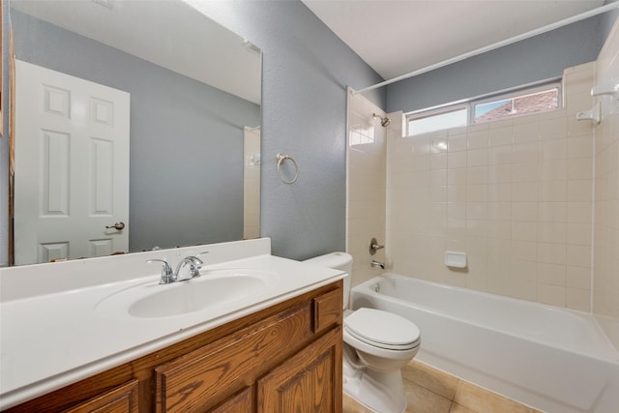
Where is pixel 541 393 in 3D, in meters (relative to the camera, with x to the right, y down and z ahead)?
(1.24, 1.00, 1.32)

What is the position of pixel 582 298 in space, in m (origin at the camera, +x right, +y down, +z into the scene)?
(1.86, 0.63, 1.69)

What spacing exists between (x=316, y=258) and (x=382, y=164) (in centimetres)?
134

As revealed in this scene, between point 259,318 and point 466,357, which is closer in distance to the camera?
point 259,318

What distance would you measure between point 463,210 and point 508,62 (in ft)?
4.01

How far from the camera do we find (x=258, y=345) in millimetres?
682

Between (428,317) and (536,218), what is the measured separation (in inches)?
44.0

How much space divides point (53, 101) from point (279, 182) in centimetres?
93

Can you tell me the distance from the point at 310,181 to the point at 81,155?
3.70 feet

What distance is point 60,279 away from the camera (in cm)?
76

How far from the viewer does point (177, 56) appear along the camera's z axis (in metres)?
1.08

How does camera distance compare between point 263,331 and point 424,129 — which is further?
point 424,129

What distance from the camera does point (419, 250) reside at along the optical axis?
2.34 meters

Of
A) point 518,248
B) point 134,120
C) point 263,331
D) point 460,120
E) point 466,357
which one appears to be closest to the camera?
point 263,331

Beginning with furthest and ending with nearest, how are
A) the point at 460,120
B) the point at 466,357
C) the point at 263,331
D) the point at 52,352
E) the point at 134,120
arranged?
the point at 460,120 → the point at 466,357 → the point at 134,120 → the point at 263,331 → the point at 52,352

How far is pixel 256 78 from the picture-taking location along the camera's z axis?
4.32ft

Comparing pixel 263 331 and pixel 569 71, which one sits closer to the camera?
pixel 263 331

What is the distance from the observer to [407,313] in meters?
1.75

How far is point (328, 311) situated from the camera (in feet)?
3.03

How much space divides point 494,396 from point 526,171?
154 cm

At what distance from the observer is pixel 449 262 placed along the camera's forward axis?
216cm

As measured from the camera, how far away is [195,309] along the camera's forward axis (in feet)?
2.92

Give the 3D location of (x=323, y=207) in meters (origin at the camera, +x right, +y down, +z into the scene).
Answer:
(0.10, 0.01, 1.76)
